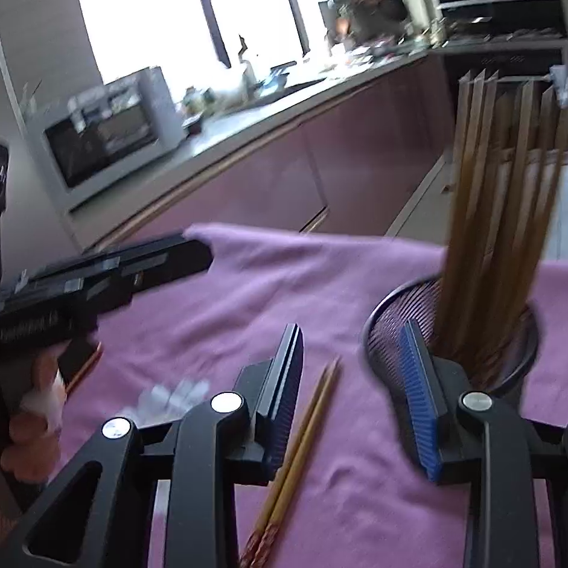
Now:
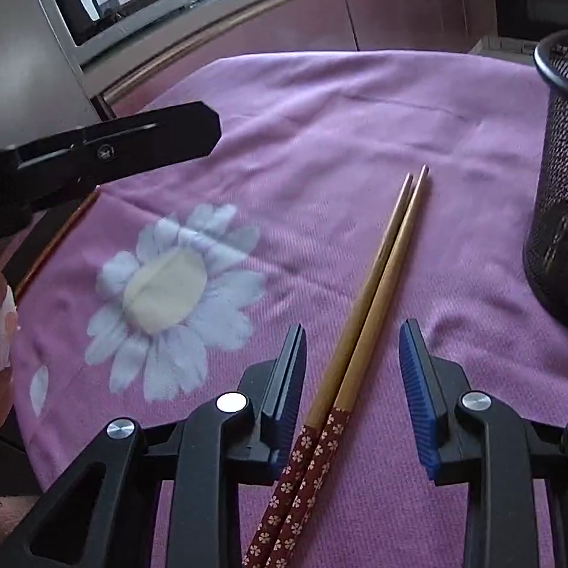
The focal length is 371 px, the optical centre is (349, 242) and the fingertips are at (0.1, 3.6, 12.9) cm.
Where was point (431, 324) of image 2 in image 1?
[331, 472]
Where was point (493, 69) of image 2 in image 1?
[401, 256]
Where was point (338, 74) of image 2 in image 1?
[284, 260]
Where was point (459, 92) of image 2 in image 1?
[373, 280]
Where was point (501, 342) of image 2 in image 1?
[374, 483]
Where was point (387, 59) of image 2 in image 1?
[321, 249]
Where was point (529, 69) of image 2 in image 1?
[431, 252]
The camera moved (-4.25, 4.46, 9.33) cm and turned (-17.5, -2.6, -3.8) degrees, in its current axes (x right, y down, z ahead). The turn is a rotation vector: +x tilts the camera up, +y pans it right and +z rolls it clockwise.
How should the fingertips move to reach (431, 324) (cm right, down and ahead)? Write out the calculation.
Match in image 1: (331, 472)
Lens distortion: too large to triangulate
Estimated depth ≈ 14.6 cm
Right of the camera ≈ 3.3 cm
Down from the camera ≈ 3.4 cm
Offset = (right, down, depth) − fingertips = (3.3, 3.4, 14.6) − (0.1, 3.6, 12.9) = (3.2, -0.2, 1.7) cm
Would the fingertips close on that exact spot? no
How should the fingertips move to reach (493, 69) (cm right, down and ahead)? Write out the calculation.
Match in image 1: (401, 256)
Lens distortion: too large to triangulate
Estimated depth ≈ 25.7 cm
Right of the camera ≈ 11.5 cm
Down from the camera ≈ -13.8 cm
Offset = (right, down, depth) − fingertips = (11.5, -13.8, 25.7) − (0.1, 3.6, 12.9) = (11.4, -17.4, 12.8) cm
Would the fingertips close on that exact spot? no
